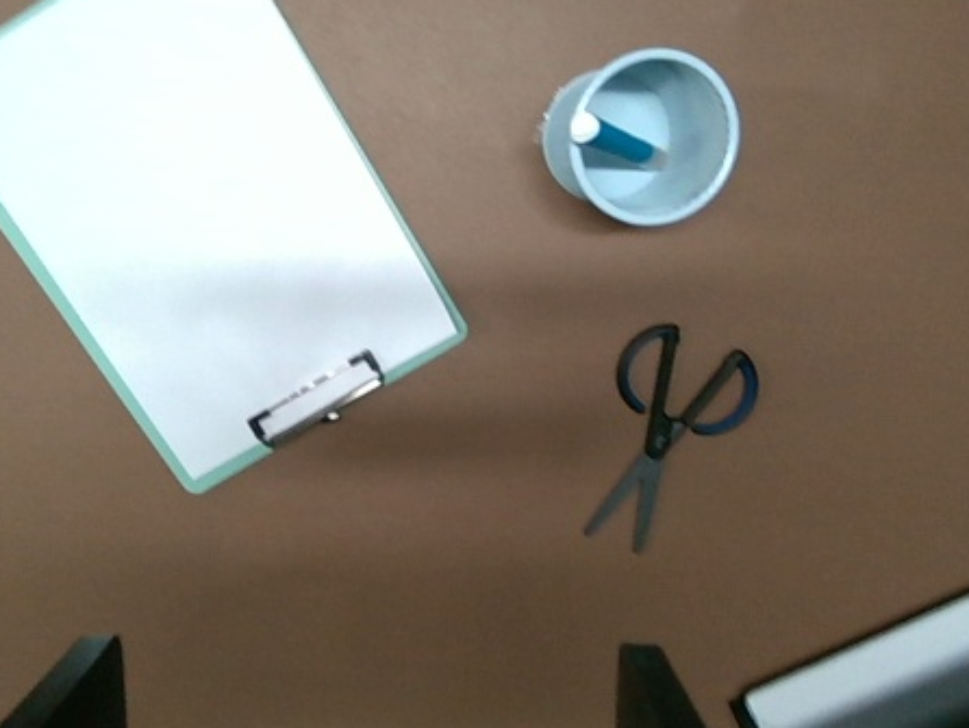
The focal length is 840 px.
Query: Before approaching the blue marker located at [613, 137], how far must I move horizontally and vertically to be lined up? [m] Round it.
Result: 0.11 right, 0.14 up
Query: What is the depth value of the blue marker located at [613, 137]? [m] Round it. Digits only.
Result: 0.45
